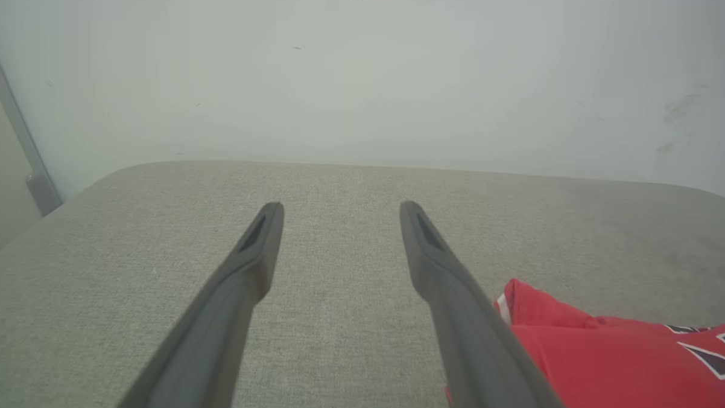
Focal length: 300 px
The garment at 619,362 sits 0.190 metres from the camera.
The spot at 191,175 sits 0.427 metres from the camera.
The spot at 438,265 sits 0.080 metres from the camera.
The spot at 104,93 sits 0.564 metres from the camera.
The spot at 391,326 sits 0.236 metres from the camera.
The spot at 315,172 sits 0.456 metres from the camera.
